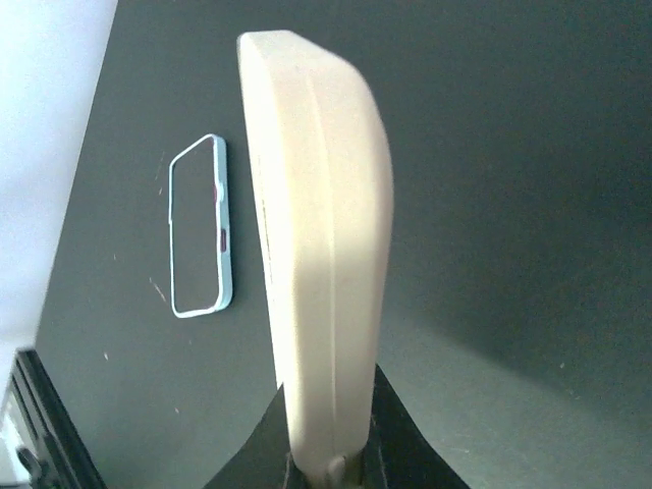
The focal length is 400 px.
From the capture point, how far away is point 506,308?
0.606ft

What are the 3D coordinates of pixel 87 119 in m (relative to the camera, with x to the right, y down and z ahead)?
(-0.360, -0.193, 0.605)

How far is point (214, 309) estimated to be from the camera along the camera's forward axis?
0.310 meters

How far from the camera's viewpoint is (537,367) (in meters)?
0.173

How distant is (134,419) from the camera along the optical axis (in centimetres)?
39.2

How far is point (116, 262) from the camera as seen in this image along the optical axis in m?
0.464

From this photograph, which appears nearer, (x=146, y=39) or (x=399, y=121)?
(x=399, y=121)

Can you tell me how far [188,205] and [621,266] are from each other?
12.20 inches

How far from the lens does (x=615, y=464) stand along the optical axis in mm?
152

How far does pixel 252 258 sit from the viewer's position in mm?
307

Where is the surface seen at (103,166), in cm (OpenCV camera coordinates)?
(-29.1, -10.6, 52.7)

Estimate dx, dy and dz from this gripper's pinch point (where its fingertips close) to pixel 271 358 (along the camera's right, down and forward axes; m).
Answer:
(-0.038, 0.045, 0.184)

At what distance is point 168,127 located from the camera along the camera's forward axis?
0.422 metres

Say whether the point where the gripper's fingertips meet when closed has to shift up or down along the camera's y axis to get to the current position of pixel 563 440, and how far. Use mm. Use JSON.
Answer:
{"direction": "down", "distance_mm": 48}

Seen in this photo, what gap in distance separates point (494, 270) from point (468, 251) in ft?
0.053

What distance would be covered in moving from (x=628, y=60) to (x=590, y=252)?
82 millimetres

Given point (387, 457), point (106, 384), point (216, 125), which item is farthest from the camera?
point (106, 384)

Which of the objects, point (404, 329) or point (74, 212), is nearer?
point (404, 329)

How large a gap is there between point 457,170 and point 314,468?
0.179 meters

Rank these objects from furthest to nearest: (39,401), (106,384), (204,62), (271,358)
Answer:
(39,401) > (106,384) > (204,62) > (271,358)

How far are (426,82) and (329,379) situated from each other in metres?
0.213

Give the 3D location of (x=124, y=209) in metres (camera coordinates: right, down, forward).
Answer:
(-0.232, -0.043, 0.467)

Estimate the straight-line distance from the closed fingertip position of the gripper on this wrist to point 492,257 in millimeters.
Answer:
128

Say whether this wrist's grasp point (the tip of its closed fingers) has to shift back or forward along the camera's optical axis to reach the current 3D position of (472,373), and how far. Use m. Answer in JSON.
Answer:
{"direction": "forward", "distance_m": 0.096}

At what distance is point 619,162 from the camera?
0.163 meters

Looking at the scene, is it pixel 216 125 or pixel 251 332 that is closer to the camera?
pixel 251 332
